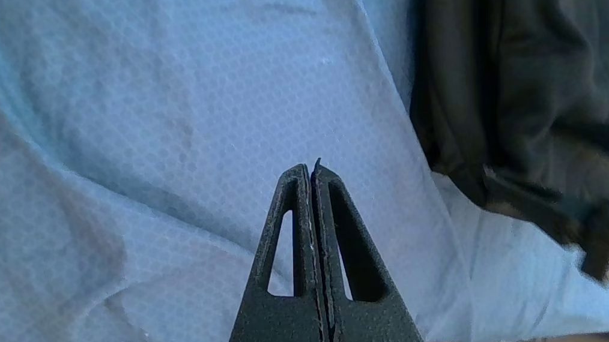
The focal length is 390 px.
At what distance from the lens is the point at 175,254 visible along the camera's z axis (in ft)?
0.705

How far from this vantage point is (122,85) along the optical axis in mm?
211

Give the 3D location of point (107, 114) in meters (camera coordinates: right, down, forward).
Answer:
(-0.109, -0.031, 0.209)

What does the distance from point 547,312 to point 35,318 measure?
0.562 m

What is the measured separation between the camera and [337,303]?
80mm

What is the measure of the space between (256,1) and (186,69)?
0.066 meters

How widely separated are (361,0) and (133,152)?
18.7 centimetres

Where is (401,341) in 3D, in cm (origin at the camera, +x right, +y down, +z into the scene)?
(1.9, 3.3, 7.5)

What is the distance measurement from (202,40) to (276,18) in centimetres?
5.5

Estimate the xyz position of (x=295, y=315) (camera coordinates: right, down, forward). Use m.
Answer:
(-0.002, 0.029, 0.077)

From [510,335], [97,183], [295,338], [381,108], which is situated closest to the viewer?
[295,338]

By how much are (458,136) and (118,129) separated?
259 mm

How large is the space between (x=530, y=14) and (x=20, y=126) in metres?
0.348

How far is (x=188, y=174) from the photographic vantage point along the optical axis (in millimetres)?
233

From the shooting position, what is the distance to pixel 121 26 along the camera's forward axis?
21.1 cm

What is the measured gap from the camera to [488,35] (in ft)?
1.065

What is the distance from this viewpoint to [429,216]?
0.352 metres

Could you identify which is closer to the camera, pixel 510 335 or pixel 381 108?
pixel 381 108

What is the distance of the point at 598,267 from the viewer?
0.248 m

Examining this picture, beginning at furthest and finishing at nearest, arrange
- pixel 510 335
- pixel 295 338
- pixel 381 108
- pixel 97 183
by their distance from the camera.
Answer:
pixel 510 335 > pixel 381 108 > pixel 97 183 > pixel 295 338

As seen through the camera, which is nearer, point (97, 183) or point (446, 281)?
point (97, 183)

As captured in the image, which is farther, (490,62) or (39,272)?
(490,62)

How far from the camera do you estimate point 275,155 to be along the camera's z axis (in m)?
0.266
